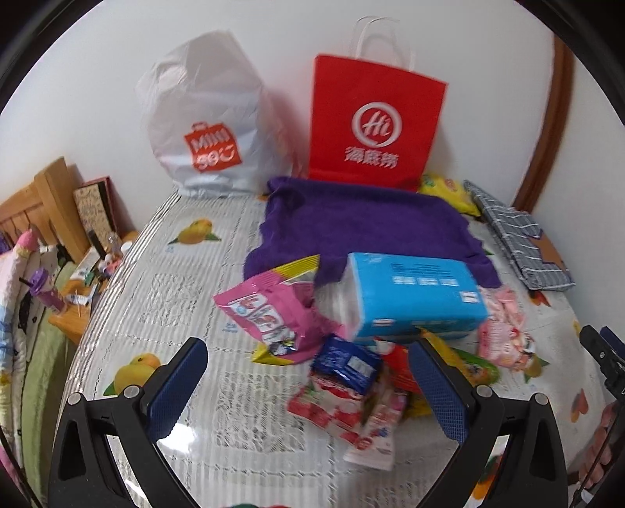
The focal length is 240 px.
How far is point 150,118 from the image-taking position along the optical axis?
0.278 m

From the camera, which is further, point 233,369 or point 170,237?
point 170,237

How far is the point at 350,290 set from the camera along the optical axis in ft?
0.794

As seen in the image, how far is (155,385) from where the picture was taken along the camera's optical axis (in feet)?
0.215

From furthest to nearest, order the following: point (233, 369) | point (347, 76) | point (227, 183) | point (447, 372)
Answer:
1. point (227, 183)
2. point (347, 76)
3. point (233, 369)
4. point (447, 372)

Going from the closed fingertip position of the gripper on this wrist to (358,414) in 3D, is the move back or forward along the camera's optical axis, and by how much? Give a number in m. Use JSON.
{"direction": "forward", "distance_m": 0.035}

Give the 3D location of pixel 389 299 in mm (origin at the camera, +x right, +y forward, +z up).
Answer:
(73, 210, -26)

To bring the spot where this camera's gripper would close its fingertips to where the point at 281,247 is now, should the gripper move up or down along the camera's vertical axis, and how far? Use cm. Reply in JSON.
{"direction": "up", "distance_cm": 6.3}

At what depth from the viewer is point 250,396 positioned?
0.194 m

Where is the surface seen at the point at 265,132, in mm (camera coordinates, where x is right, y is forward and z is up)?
(-71, 342, 228)

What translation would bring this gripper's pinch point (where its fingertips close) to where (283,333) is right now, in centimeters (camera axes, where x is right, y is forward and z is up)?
(-2.0, 6.3, -1.6)

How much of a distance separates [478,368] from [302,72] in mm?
554

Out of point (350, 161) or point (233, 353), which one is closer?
point (233, 353)

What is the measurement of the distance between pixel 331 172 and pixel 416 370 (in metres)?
0.404

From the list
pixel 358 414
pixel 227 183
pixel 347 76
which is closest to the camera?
pixel 358 414

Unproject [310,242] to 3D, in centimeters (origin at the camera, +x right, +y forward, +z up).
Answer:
(0.3, 33.5, 4.0)

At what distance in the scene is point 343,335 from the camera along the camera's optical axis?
0.240 m

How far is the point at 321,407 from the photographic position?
0.549 feet

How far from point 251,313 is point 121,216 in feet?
2.369

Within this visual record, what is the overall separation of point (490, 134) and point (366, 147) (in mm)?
404

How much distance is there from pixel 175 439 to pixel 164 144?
1.454ft

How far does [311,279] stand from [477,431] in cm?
19.3

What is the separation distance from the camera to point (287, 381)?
20.9cm

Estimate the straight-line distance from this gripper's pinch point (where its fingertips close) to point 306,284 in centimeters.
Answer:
9.1

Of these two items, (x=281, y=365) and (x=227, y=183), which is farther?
(x=227, y=183)

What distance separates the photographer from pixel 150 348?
0.695 feet

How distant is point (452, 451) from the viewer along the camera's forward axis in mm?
151
